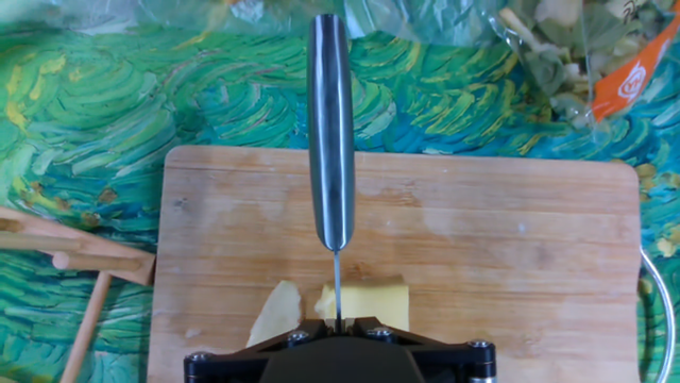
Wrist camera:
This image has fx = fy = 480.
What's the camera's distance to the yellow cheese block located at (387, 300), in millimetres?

311 millimetres.

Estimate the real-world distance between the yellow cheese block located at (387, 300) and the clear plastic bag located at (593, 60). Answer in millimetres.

208 millimetres.

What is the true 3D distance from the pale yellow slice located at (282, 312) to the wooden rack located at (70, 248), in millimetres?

150 millimetres.

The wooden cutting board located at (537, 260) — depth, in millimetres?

339 millimetres.

